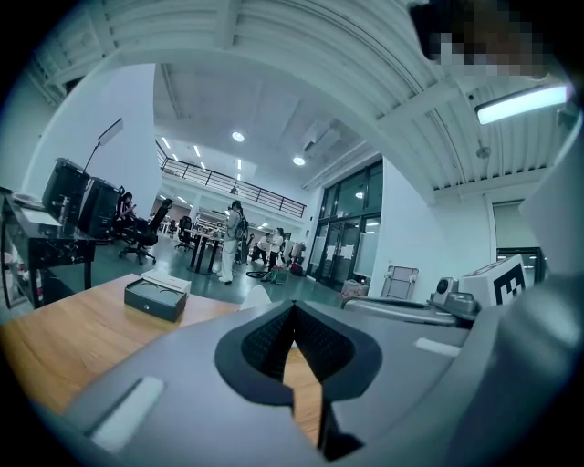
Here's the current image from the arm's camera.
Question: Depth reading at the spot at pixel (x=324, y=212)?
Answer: 19.9 ft.

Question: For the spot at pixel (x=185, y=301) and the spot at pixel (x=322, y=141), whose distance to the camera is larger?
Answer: The spot at pixel (x=322, y=141).

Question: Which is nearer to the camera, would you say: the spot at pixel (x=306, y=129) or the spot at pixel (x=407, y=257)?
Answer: The spot at pixel (x=407, y=257).

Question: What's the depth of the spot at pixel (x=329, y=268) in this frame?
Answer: 15.4 ft.

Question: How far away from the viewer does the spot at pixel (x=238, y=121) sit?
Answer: 14.1 ft.

